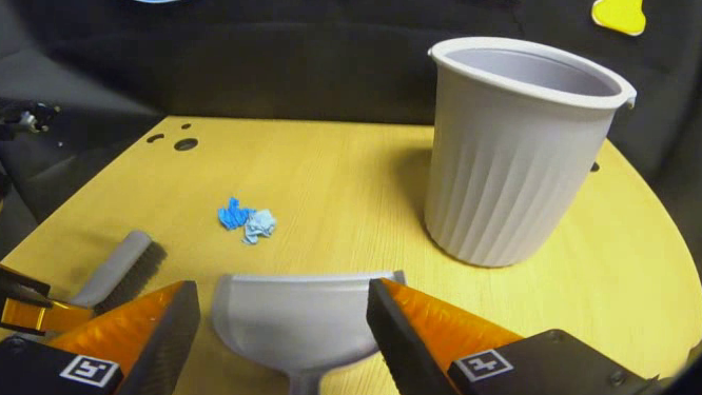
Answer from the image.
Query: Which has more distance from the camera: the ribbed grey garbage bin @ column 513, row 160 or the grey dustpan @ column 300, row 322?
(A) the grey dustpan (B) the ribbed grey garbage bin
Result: A
